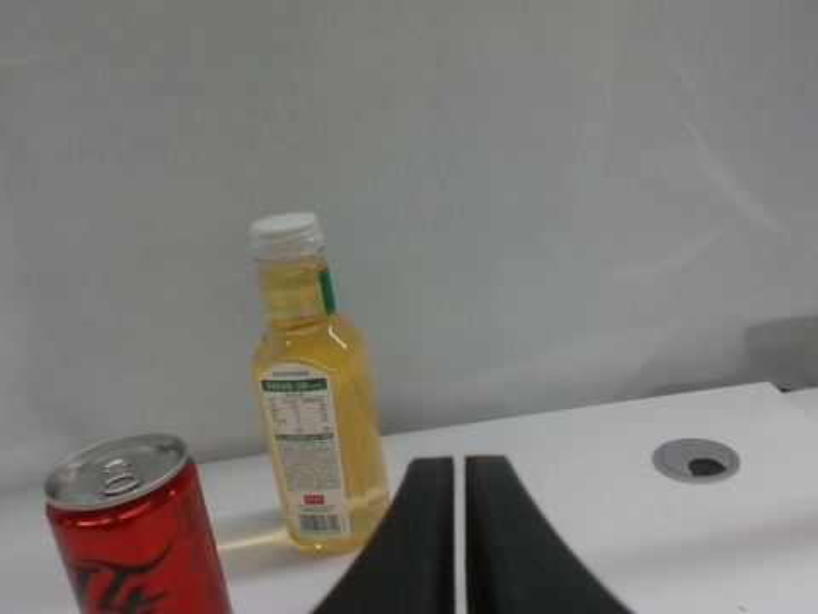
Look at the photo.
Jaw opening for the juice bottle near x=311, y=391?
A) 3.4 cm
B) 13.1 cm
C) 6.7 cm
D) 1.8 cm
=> C) 6.7 cm
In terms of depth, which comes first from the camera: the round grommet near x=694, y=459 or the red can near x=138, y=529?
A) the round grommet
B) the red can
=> B) the red can
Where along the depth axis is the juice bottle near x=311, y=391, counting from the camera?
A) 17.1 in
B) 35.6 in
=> A) 17.1 in
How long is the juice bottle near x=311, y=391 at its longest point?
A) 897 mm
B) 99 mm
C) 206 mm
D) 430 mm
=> C) 206 mm
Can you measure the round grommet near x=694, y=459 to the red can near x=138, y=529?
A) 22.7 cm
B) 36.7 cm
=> B) 36.7 cm
